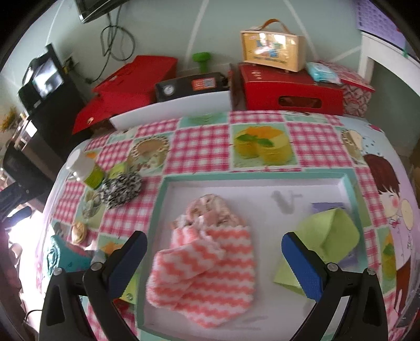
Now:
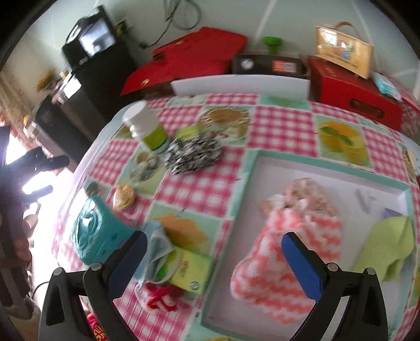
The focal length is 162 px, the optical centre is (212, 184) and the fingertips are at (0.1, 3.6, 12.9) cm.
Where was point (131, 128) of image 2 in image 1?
[74, 174]
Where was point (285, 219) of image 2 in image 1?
[184, 237]
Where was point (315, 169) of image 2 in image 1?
[223, 183]
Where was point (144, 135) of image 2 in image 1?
[84, 178]
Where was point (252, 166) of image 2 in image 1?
[159, 193]
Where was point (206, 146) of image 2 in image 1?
[127, 181]
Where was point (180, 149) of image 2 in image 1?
[108, 188]
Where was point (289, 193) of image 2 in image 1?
[189, 212]
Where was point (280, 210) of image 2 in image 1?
[181, 228]
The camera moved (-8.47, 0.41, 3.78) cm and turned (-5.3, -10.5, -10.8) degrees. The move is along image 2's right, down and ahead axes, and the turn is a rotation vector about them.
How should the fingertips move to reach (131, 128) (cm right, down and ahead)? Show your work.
In image 1: (74, 174)
Lens distortion: too large to triangulate
Estimated depth ≈ 24.7 cm
Right of the camera ≈ -14.4 cm
Down from the camera ≈ -9.9 cm
Offset = (right, down, depth) - fingertips = (-14.4, -9.9, 24.7) - (0.1, 3.6, 12.9) = (-14.5, -13.5, 11.8) cm
If I closed now, would that point be between the fingertips? no
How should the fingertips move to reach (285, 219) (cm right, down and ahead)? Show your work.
In image 1: (184, 237)
Lens distortion: too large to triangulate
Estimated depth ≈ 15.0 cm
Right of the camera ≈ 7.4 cm
Down from the camera ≈ 3.6 cm
Offset = (right, down, depth) - fingertips = (7.4, 3.6, 15.0) - (0.1, 3.6, 12.9) = (7.3, 0.0, 2.1) cm
If I closed now, would that point be between the fingertips? no
